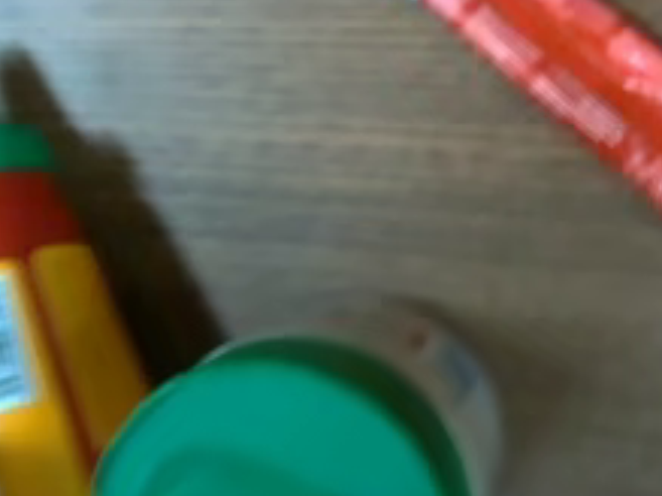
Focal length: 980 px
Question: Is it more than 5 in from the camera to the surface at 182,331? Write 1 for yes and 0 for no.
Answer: 1

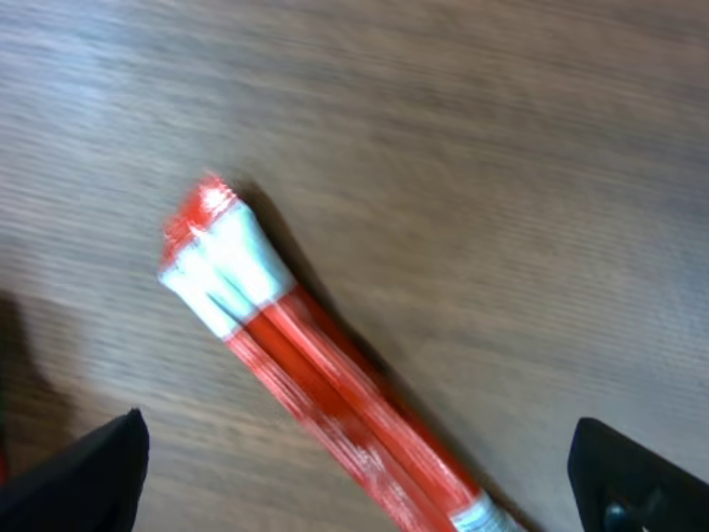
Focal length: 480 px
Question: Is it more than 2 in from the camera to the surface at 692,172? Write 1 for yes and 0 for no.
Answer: 1

